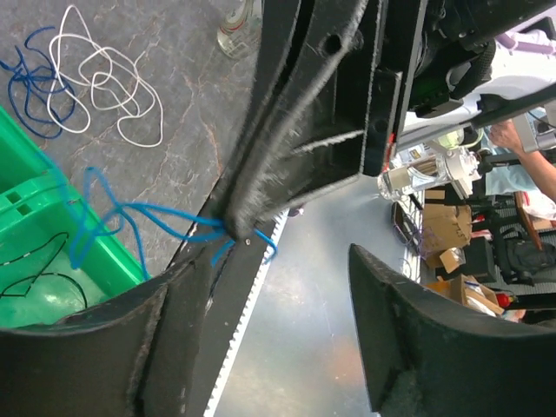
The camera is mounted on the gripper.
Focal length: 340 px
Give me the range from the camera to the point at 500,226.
Depth: 358.3 centimeters.
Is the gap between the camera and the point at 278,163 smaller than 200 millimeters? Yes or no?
yes
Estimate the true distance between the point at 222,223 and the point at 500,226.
~417.0 centimeters
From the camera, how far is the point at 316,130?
Close to 15.2 centimeters.
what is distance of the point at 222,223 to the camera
Roughly 13.0 centimeters.
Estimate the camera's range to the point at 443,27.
Looks like 19.0 centimeters.
